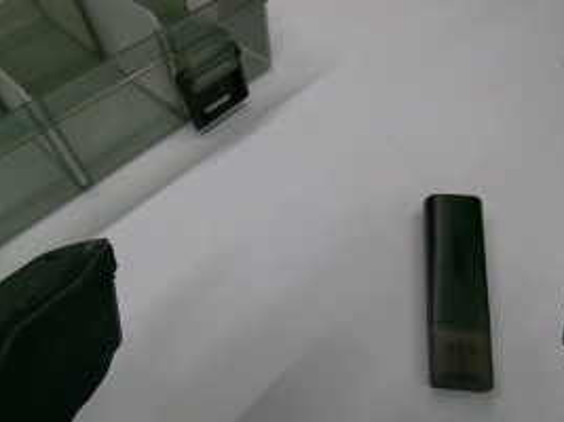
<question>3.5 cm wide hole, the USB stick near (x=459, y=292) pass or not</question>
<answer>yes</answer>
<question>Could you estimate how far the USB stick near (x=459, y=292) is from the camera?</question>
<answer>It's about 13 cm away.</answer>
